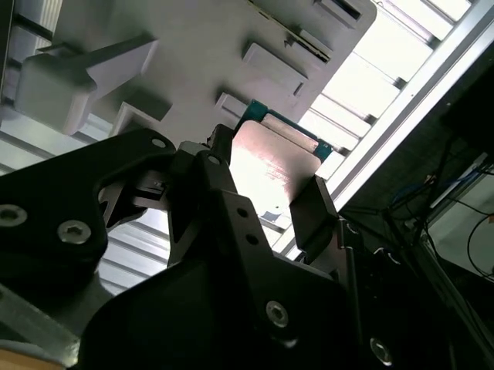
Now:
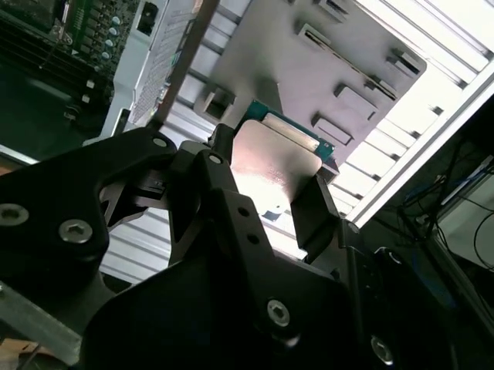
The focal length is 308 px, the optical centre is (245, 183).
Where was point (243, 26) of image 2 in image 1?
out of view
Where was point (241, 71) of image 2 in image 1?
[100, 22]
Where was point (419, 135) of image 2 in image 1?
[375, 119]
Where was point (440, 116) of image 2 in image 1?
[403, 90]
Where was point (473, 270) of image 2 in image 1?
[465, 278]
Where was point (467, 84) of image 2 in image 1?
[440, 41]
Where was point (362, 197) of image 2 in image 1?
hidden
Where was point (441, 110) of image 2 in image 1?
[405, 83]
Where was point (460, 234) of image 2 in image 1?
[452, 240]
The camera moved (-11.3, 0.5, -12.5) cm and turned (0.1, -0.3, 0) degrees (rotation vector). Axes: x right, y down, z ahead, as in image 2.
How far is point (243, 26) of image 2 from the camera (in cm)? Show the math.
Same point in image 1: out of view, so can't triangulate
Depth ≈ 35.0 cm
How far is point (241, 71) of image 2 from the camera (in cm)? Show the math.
Same point in image 1: (100, 22)
Lens distortion: small
Corrected for the turn = (100, 22) rotated by (-0.1, 0.3, 0) degrees = (102, 23)
Disparity in x = 102 - 241 = -139 px
Pixels from centre = 102 - 245 = -143 px
Depth = (focal length * move right - pixels from centre * move ahead) / disparity = (308 * (-11.3) - (-143) * (-12.5)) / (-139) = (-3480.4 - 1787.5) / (-139) = -5267.9 / (-139) = 37.9 cm
